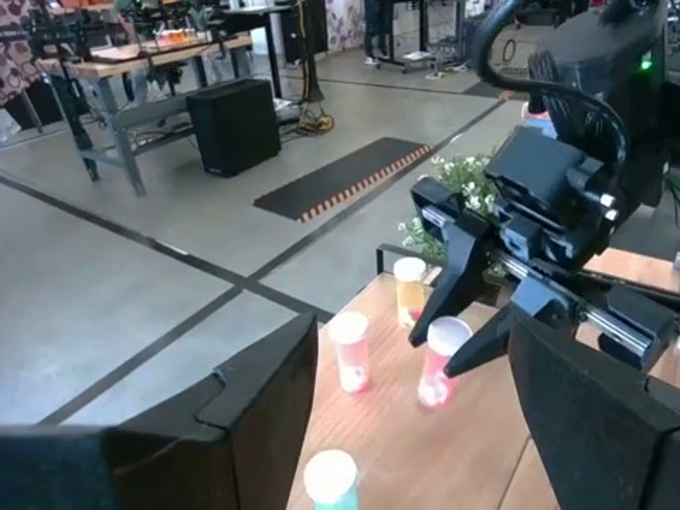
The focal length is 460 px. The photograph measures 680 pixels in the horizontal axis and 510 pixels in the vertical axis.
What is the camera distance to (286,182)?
3.186 meters

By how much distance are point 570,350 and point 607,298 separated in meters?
0.206

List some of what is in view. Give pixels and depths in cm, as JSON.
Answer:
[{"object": "red-orange bottle", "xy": [438, 364], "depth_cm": 26.8}]

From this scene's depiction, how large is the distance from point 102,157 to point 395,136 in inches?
86.14

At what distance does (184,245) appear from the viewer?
2564mm

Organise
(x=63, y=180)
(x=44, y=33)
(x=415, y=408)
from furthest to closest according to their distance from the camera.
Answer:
1. (x=63, y=180)
2. (x=44, y=33)
3. (x=415, y=408)

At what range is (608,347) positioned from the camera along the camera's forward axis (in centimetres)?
25.0

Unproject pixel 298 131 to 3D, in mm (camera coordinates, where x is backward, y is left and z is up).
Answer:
(-4087, 358, 1088)

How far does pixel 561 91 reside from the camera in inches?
8.86

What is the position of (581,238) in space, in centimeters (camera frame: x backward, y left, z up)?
(-25.0, -13.8, 0.9)

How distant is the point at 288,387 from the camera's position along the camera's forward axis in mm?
81

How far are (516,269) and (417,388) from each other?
4.91 inches

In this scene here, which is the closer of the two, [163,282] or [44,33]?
[163,282]

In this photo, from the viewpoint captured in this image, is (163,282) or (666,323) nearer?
(666,323)

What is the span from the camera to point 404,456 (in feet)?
0.984

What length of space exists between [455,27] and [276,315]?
5103 mm

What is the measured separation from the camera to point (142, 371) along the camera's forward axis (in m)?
1.770

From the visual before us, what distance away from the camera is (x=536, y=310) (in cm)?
26.4
